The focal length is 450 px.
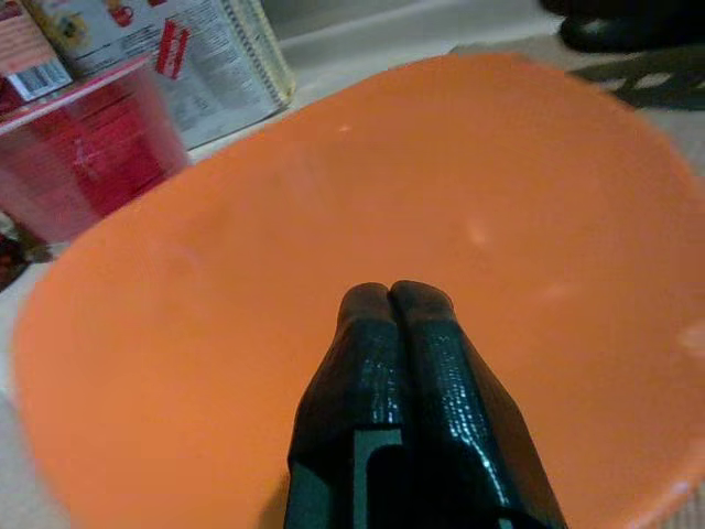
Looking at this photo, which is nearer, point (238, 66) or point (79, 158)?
point (79, 158)

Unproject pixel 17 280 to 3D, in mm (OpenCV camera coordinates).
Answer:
(-219, 9, 284)

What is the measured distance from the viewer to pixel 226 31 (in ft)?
1.095

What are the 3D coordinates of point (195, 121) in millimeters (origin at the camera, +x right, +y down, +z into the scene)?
(-137, -123, 376)

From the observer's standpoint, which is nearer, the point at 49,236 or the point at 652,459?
the point at 652,459

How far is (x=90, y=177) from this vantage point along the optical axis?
23.6 cm

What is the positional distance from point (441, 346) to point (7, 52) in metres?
0.285

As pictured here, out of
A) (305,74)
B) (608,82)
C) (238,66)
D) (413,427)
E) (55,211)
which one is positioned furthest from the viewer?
(305,74)

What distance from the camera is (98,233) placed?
8.39 inches

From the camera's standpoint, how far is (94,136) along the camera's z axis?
0.754 ft

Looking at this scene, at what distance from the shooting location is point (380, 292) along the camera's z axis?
0.095m

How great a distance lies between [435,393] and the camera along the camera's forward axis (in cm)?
6.2

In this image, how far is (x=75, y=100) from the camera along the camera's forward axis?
8.51 inches

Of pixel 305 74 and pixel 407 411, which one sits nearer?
pixel 407 411

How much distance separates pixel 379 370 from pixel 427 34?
1.220 ft

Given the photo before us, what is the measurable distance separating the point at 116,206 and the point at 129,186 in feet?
0.044

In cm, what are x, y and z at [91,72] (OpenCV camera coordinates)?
(-20.6, -15.1, 34.1)

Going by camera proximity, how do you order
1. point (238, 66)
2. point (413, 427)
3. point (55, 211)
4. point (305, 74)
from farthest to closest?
point (305, 74) > point (238, 66) > point (55, 211) > point (413, 427)

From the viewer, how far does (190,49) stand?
0.336m

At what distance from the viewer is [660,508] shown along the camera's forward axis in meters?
0.074

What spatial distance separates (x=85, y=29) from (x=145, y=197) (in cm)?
18.7

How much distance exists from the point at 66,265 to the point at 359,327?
0.182 meters
